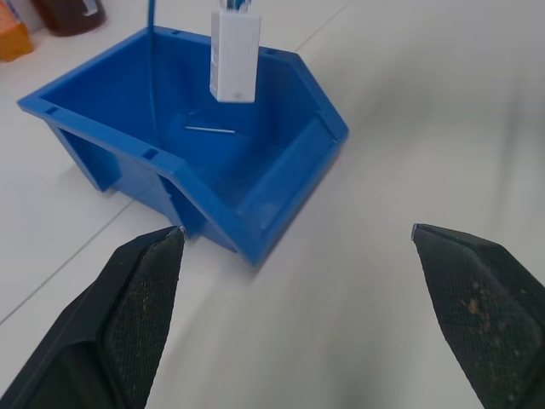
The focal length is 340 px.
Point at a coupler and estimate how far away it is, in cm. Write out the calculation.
Location: (234, 52)
Opposite edges: (211, 50), (258, 52)
Size in pixels = √((258 - 211)² + (52 - 50)²) = 47 px
Physical size ≈ 2.6 cm
Distance = focal length × physical size / size in pixels = 340 × 2.6 / 47 = 18.8 cm
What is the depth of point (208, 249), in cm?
22.6
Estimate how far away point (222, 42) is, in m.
0.18
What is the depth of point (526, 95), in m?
0.30
